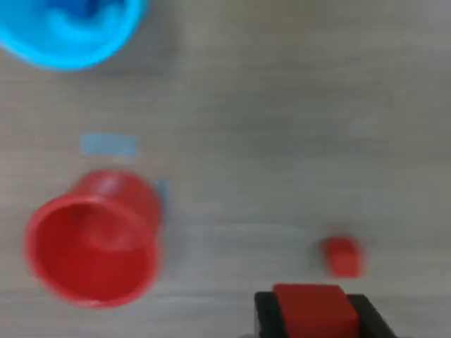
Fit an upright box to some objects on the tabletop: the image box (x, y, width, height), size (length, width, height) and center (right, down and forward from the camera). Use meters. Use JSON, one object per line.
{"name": "red cup", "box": [25, 170, 137, 137], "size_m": [0.088, 0.088, 0.078], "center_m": [-0.092, 0.049, 0.337]}

